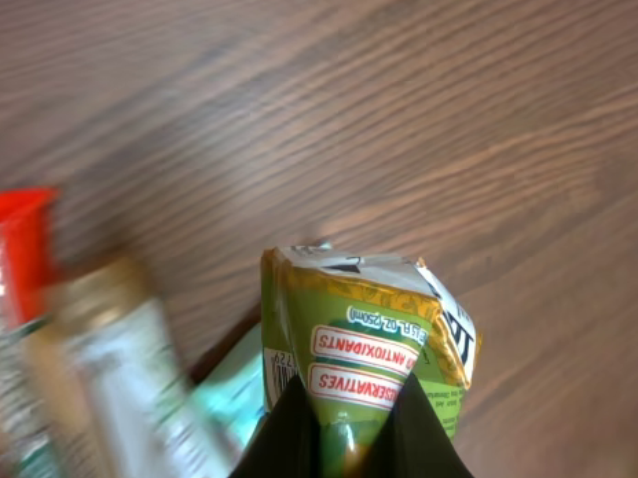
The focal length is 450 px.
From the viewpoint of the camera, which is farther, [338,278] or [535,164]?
[535,164]

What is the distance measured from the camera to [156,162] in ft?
0.848

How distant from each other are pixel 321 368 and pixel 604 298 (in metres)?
0.359

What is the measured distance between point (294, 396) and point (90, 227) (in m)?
0.214

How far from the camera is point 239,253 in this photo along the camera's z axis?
0.275 metres

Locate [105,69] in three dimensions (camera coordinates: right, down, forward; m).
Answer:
(-0.116, -0.092, 0.247)

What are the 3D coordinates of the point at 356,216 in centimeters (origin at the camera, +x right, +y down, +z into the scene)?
(2.5, -1.5, 29.0)

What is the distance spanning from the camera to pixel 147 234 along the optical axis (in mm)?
262

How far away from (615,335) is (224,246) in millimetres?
321

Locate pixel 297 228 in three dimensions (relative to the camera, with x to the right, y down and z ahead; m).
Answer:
(-0.013, -0.006, 0.281)

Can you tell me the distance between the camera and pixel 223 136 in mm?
265

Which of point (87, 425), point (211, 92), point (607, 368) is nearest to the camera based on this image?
point (87, 425)

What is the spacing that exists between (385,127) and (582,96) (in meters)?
0.160

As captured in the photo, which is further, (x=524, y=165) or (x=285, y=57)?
(x=524, y=165)

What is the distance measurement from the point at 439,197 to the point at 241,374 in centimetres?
17.2

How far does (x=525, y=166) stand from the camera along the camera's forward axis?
31.6 cm

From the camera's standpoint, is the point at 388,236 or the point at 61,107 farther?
the point at 388,236

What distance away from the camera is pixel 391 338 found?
0.074 metres

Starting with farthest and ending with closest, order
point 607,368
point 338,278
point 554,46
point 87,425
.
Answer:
point 607,368 → point 554,46 → point 87,425 → point 338,278

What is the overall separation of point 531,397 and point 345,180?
22.7 cm

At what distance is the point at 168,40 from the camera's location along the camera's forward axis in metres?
0.253

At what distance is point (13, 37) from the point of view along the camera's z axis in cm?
23.6

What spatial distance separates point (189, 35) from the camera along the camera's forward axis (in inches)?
10.05
